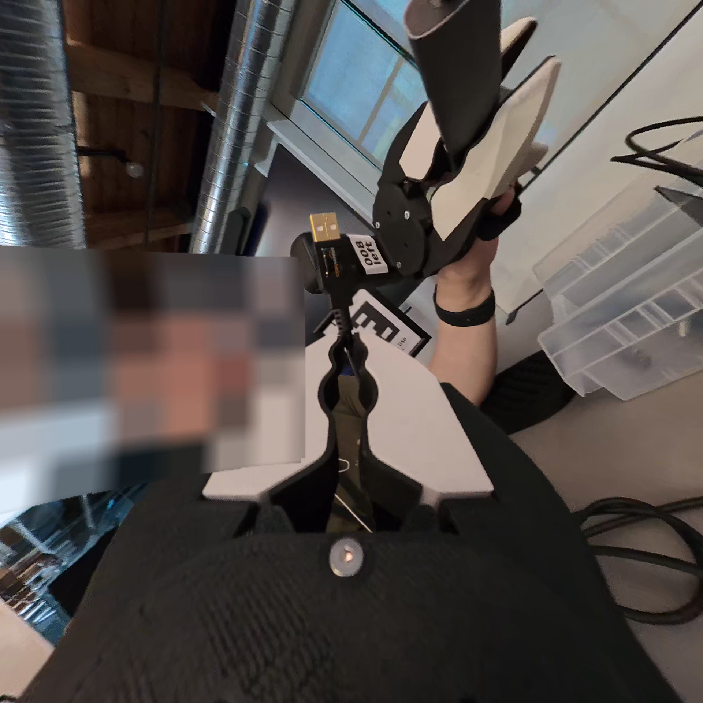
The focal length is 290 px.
Operator: Depth estimate for the surface at x=356, y=22, please. Round it.
Robot: 2.3 m.
Operator: Is the surface at x=293, y=32 out past 5 m from the camera? True or false?
Robot: False.
Operator: I'd like the distance from the camera to the surface at x=151, y=181. Round it.
Robot: 2.3 m.
